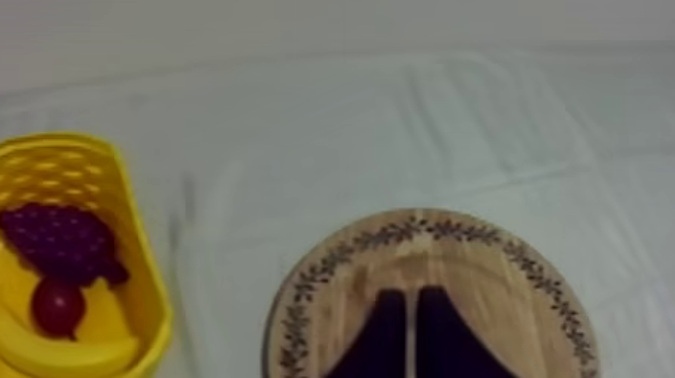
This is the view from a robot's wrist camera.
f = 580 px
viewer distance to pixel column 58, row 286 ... 46.0 cm
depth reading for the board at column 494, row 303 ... 54.8 cm
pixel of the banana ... column 64, row 352
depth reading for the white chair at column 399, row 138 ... no white chair visible
